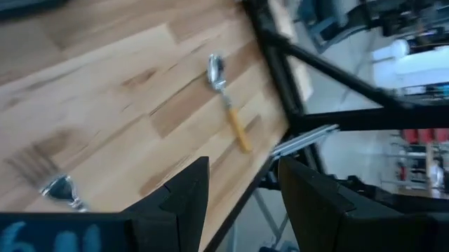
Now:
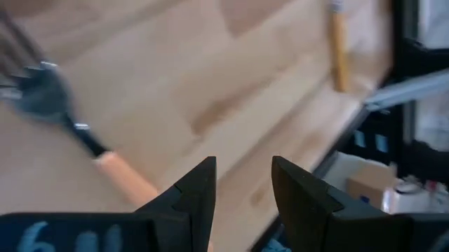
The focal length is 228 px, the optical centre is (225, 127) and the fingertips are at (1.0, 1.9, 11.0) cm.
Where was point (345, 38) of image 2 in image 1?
[240, 121]
